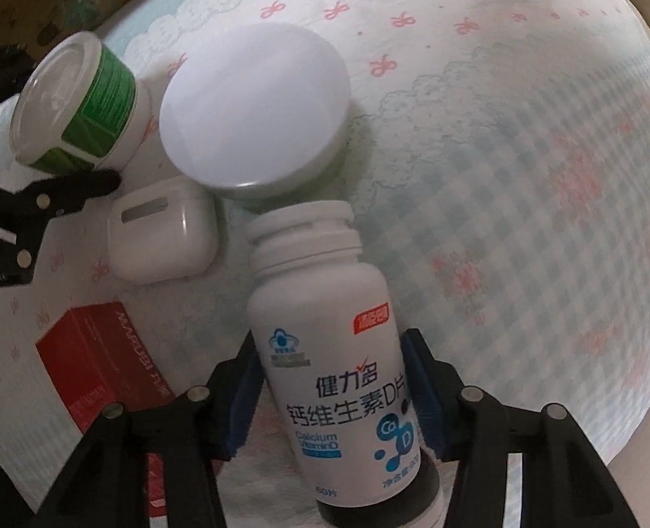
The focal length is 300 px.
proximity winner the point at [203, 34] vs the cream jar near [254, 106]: the cream jar near [254, 106]
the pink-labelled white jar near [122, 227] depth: pink-labelled white jar not found
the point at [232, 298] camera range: 12 cm
